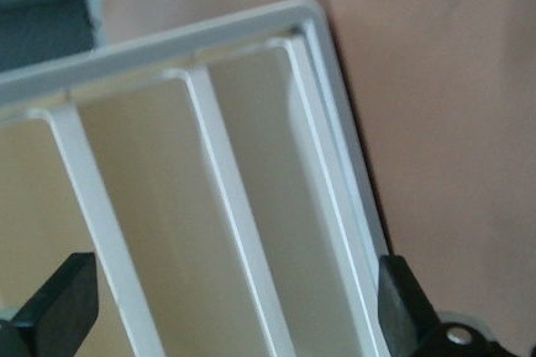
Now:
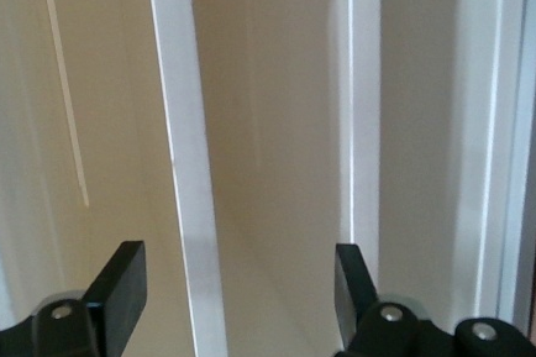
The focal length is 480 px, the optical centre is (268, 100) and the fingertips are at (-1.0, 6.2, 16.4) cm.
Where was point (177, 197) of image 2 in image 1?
[124, 329]
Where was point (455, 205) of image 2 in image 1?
[334, 261]
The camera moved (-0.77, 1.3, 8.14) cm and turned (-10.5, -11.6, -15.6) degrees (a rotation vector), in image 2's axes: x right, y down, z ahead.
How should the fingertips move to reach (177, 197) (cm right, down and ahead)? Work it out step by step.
In image 1: (124, 329)
Lens distortion: small, but the parallax is too slight for a reliable depth
Depth ≈ 15.1 cm
Right of the camera = (x - centre x) × depth / focal length = (177 - 268) × 15.1 / 480 = -2.9 cm
Down from the camera = (y - centre y) × depth / focal length = (197 - 100) × 15.1 / 480 = 3.1 cm
From the fingertips = (right, down, depth) - fingertips = (-2.9, 3.1, 15.1) - (-1.0, 6.2, 16.4) = (-1.9, -3.1, -1.3) cm
Between the fingers? no
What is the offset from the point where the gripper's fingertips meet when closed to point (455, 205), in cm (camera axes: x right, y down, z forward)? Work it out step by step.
In image 1: (334, 261)
Lens distortion: small
Corrected for the turn = (334, 261) rotated by (10.5, 11.6, 15.6) degrees = (396, 198)
Disparity in x = 396 - 455 = -59 px
Pixels from centre = 396 - 268 = 128 px
Depth = (focal length × move right - pixels from centre × move ahead) / disparity = (480 × (-0.77) - 128 × 8.14) / (-59) = (-369.6 - 1041.92) / (-59) = -1411.52 / (-59) = 23.9 cm
Right of the camera = (x - centre x) × depth / focal length = (455 - 268) × 23.9 / 480 = 9.3 cm
Down from the camera = (y - centre y) × depth / focal length = (205 - 100) × 23.9 / 480 = 5.2 cm
From the fingertips = (right, down, depth) - fingertips = (9.3, 5.2, 23.9) - (-1.0, 6.2, 16.4) = (10.3, -1.0, 7.5) cm
Between the fingers? no
